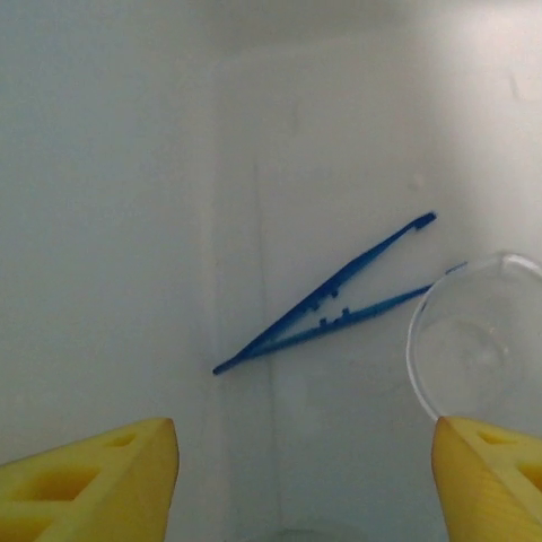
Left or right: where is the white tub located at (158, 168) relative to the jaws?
Looks like left.
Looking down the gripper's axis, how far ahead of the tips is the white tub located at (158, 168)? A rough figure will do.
The white tub located at (158, 168): 14 centimeters.
